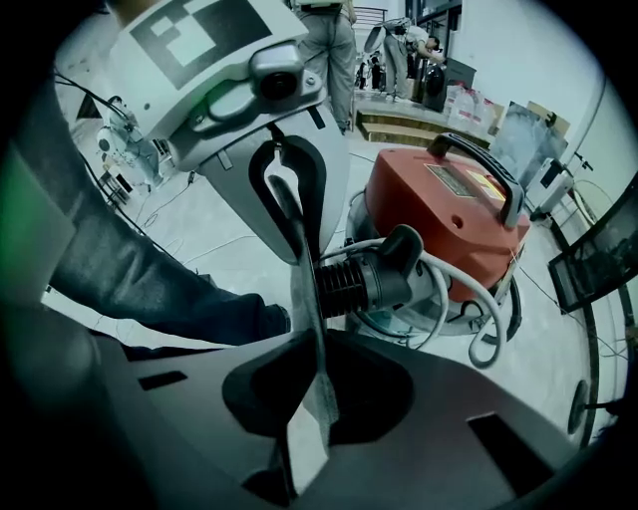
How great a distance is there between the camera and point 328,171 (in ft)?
0.31

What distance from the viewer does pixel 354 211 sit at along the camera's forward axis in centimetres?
23.9

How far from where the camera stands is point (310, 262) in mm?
115

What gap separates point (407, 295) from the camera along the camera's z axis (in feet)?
0.40

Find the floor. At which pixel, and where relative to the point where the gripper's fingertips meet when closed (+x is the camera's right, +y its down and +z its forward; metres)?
[198, 219], offset (-0.838, -0.307, 0.730)

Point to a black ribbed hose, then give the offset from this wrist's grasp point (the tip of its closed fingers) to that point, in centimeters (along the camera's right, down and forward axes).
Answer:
(358, 283), offset (3.7, -3.1, 1.5)

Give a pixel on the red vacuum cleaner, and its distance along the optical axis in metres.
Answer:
(450, 209), 0.098 metres

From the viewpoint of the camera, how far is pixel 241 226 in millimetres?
755

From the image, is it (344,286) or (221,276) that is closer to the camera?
(344,286)

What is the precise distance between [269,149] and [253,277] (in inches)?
23.54

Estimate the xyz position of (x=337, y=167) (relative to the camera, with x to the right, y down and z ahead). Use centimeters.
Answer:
(1.0, -6.1, 9.3)

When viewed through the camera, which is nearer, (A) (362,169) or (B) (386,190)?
(B) (386,190)

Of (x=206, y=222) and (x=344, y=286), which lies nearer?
(x=344, y=286)

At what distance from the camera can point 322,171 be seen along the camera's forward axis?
0.09m

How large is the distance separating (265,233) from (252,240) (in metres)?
0.67

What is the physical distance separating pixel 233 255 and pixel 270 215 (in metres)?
0.69

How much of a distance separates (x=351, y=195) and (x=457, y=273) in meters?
0.79

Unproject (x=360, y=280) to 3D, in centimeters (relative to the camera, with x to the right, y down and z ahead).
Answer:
(3.1, 2.0, 12.2)

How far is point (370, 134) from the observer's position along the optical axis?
1153 millimetres

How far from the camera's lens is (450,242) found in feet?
0.31

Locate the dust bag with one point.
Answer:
(307, 328)
